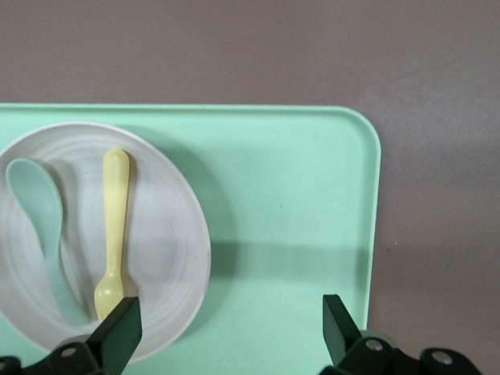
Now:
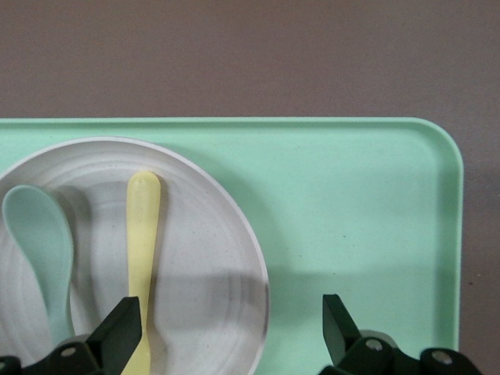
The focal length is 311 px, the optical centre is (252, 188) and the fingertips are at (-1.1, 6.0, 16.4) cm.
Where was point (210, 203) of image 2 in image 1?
[169, 176]
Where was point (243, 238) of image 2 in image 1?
[193, 208]
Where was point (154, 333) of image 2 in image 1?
[127, 277]
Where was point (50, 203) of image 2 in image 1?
[43, 174]
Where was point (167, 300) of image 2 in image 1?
[137, 252]
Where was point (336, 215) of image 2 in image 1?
[274, 188]
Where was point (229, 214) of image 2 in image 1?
[182, 187]
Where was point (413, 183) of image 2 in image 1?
[341, 162]
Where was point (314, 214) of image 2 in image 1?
[256, 187]
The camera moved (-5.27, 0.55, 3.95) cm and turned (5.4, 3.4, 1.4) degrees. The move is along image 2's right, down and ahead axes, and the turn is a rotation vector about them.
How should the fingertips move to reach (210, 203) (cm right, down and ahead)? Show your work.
Same point in image 1: (169, 176)
Lens distortion: small
Corrected for the turn = (169, 176) rotated by (-5.4, -3.4, -1.4) degrees = (149, 208)
Shift in x = 149 - 210 = -61 px
Pixels from centre = 149 - 252 = -103 px
Depth = (focal length * move right - pixels from centre * move ahead) / shift = (311 * (-5.27) - (-103) * 3.95) / (-61) = (-1638.97 - (-406.85)) / (-61) = -1232.12 / (-61) = 20.2 cm
Right of the camera = (x - centre x) * depth / focal length = (210 - 252) * 20.2 / 311 = -2.7 cm
Down from the camera = (y - centre y) * depth / focal length = (203 - 188) * 20.2 / 311 = 1.0 cm
From the fingertips = (right, down, depth) - fingertips = (-2.7, 1.0, 20.2) - (-1.1, 6.0, 16.4) = (-1.6, -5.0, 3.8) cm
Between the fingers? no
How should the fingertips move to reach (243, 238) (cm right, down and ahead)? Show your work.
Same point in image 1: (193, 208)
Lens distortion: small
Corrected for the turn = (193, 208) rotated by (-5.4, -3.4, -1.4) degrees = (174, 240)
Shift in x = 174 - 243 = -69 px
Pixels from centre = 174 - 252 = -78 px
Depth = (focal length * move right - pixels from centre * move ahead) / shift = (311 * (-5.27) - (-78) * 3.95) / (-69) = (-1638.97 - (-308.1)) / (-69) = -1330.87 / (-69) = 19.3 cm
Right of the camera = (x - centre x) * depth / focal length = (243 - 252) * 19.3 / 311 = -0.6 cm
Down from the camera = (y - centre y) * depth / focal length = (238 - 188) * 19.3 / 311 = 3.1 cm
From the fingertips = (right, down, depth) - fingertips = (-0.6, 3.1, 19.3) - (-1.1, 6.0, 16.4) = (0.5, -2.9, 2.9) cm
Between the fingers? no
